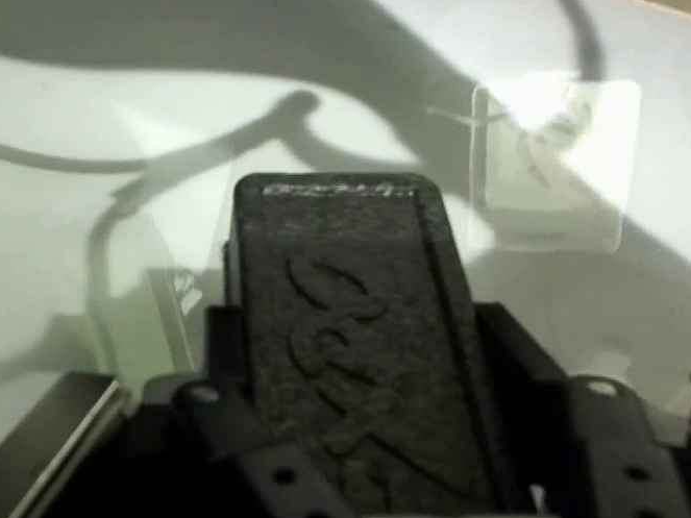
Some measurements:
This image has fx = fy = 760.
> Estimate the camera's range to the dark block @ (343, 284). (Unit: cm) Leave out the unit.
16.4
> Quick sanity check: the spot at (612, 498) more than 6 cm out from the camera?
yes
> How far from the dark block @ (343, 284) is the spot at (612, 498) in cm? Leave out the unit.
7.8
> Estimate how far from the lens the spot at (381, 341) is. (Unit: cm) Leave out the unit.
15.5
> What distance separates the spot at (69, 421) from the spot at (423, 390) in cm? Leave out the unit.
6.9
> How far apart are the spot at (381, 341) and the spot at (268, 375) in real space, point to point in cm? Leave out the unit.
2.5
